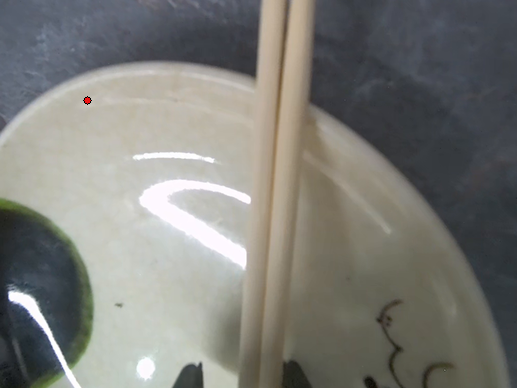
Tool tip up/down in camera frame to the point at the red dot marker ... Up
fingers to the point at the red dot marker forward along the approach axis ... 18 millimeters
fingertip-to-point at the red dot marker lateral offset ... 37 millimeters left
